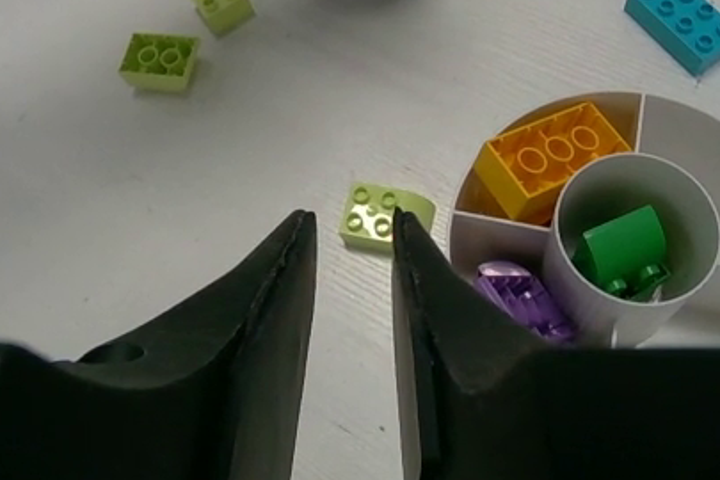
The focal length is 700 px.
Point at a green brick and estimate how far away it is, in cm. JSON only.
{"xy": [159, 61], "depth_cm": 45.3}
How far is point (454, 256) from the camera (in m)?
0.306
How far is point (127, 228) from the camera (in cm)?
42.5
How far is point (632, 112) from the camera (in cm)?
32.0
